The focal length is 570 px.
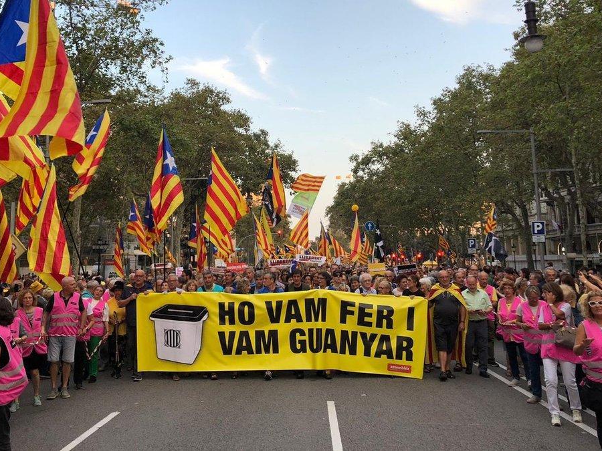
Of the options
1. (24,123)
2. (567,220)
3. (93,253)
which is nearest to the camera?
(24,123)

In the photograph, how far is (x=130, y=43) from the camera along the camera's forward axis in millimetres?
23062

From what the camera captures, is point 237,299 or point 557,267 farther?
point 557,267

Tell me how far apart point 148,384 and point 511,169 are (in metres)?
27.7

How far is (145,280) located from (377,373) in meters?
4.62

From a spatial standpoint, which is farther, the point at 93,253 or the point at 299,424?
the point at 93,253

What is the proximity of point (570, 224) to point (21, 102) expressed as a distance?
32.6 m

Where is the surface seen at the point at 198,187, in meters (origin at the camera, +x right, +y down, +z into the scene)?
(-8.43, -3.15, 47.03)

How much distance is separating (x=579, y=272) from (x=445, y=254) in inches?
2108

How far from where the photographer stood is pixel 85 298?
938 centimetres

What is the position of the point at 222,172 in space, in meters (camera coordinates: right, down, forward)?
(-2.13, -1.45, 15.47)

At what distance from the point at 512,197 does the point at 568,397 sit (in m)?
29.3

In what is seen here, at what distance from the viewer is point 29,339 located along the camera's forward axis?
25.0 ft

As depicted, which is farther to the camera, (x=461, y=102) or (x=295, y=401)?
(x=461, y=102)

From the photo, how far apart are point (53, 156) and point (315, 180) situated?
49.2 feet

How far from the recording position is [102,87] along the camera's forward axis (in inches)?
917

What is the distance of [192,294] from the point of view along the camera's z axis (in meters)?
9.88

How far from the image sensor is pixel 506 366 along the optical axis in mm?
10940

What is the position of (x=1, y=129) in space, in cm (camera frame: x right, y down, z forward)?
(-352, -113, 657)

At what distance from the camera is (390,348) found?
973 centimetres

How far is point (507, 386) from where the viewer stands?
9.22 m

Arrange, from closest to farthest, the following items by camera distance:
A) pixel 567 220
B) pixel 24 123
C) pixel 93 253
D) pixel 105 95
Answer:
pixel 24 123 → pixel 105 95 → pixel 567 220 → pixel 93 253

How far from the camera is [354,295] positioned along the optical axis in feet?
32.3
